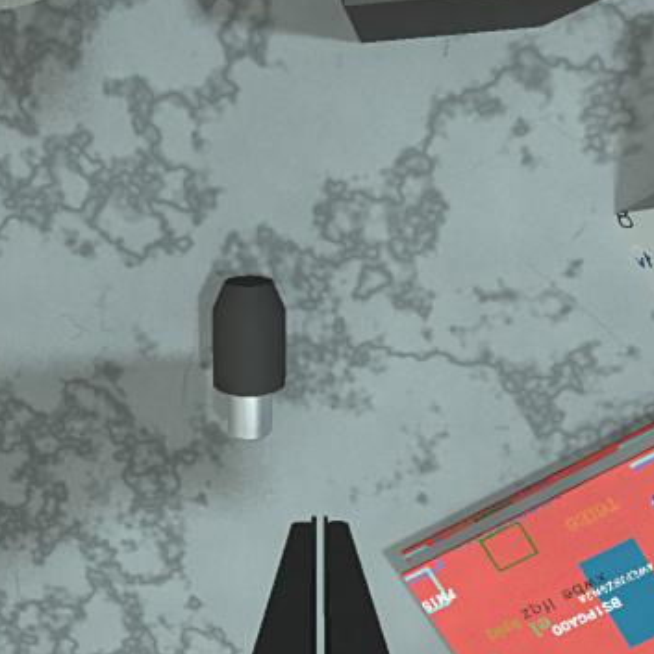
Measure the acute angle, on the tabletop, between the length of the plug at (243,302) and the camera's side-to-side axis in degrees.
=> 89
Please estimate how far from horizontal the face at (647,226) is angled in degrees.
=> 62
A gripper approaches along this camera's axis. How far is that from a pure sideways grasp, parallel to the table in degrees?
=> 73
